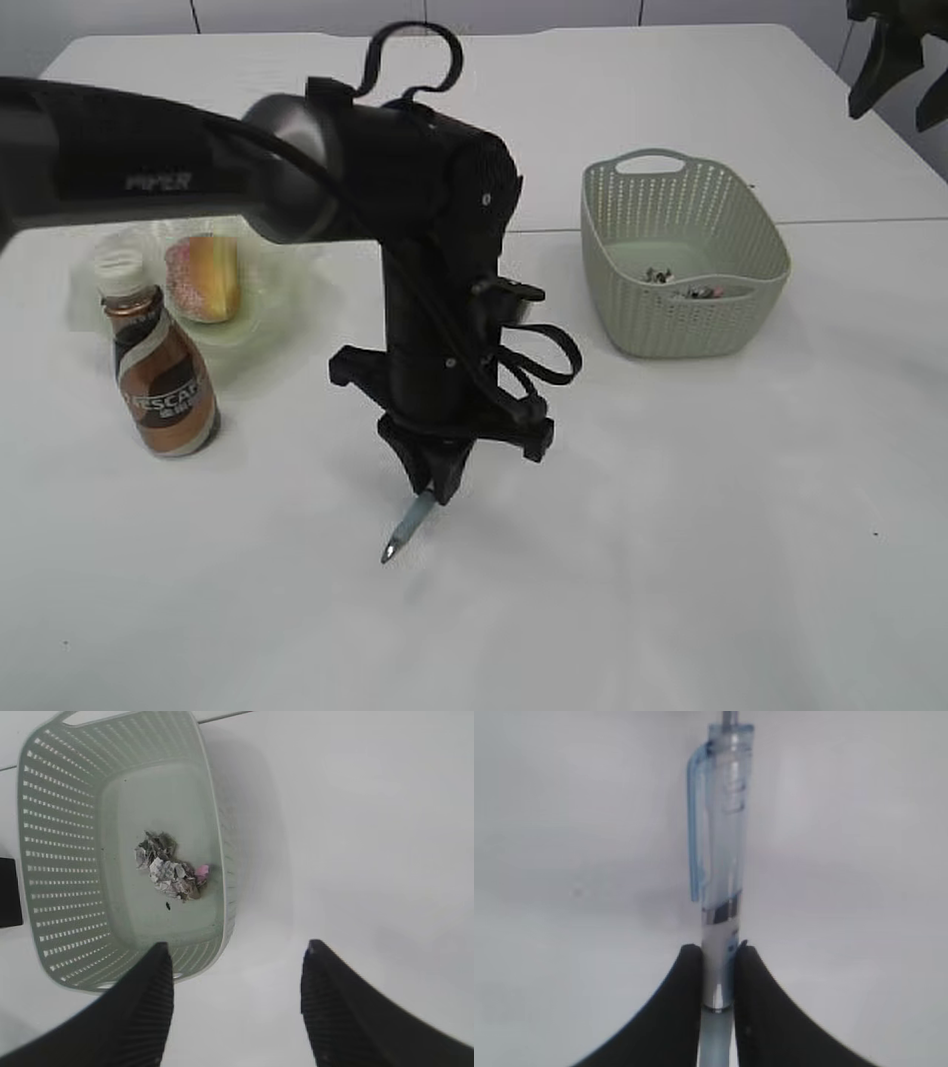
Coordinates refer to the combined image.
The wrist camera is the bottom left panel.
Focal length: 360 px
1. Which way, and how far, should the hand shift sideways to be centered on the green basket at (44, 859)? Tell me briefly.
Best guess: 154mm to the left.
2. How far away does the green basket at (44, 859) sit from the point where this was shot? Tell me briefly.
Somewhere near 303mm.
